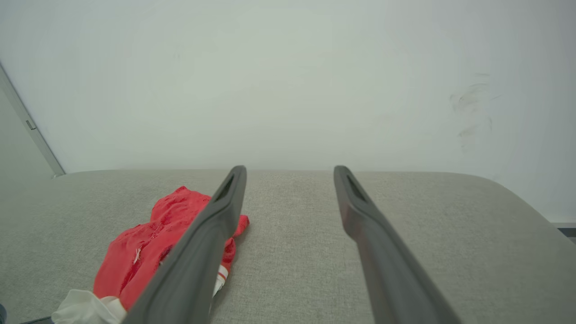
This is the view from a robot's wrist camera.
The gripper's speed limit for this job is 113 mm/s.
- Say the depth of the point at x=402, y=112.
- 22.2 inches
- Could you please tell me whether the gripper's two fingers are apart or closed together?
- The gripper's two fingers are apart.
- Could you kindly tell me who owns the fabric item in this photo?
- Sorry, the photo can't tell me that.
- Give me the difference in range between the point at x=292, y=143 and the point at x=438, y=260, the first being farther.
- 15.1 inches
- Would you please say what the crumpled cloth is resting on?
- It is resting on the grey surface.
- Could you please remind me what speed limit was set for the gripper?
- The gripper's speed limit is 113 mm/s.
